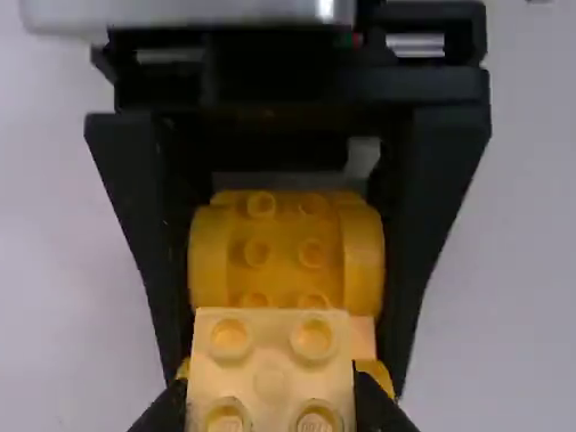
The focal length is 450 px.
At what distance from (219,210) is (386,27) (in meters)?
0.063

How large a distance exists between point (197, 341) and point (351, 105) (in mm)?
64

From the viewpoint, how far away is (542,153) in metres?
0.181

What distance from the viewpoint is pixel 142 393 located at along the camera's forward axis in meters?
0.140

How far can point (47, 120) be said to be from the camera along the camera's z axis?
7.74 inches

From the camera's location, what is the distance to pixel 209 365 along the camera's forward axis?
87mm

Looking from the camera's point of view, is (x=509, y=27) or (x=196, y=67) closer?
(x=196, y=67)

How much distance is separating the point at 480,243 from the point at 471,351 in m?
0.040

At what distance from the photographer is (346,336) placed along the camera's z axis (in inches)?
3.57

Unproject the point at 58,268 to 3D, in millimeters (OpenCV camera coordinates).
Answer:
(-86, 20, 162)

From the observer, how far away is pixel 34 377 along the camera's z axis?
14.3 cm

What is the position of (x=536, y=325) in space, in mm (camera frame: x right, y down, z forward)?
(82, 36, 148)

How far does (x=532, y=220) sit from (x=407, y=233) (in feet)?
0.274

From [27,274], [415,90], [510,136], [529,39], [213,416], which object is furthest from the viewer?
[529,39]

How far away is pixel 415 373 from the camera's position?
0.464 ft

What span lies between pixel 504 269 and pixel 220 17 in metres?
0.135

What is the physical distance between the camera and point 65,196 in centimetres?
17.7

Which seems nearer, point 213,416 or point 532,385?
point 213,416

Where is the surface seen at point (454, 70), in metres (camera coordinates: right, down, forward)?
(0.039, -0.034, 0.107)

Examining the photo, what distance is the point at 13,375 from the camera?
143 mm

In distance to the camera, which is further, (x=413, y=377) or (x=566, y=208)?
(x=566, y=208)

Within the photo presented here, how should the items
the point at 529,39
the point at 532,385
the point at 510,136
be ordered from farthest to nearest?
the point at 529,39
the point at 510,136
the point at 532,385

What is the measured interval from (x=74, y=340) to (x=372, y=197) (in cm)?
11.5
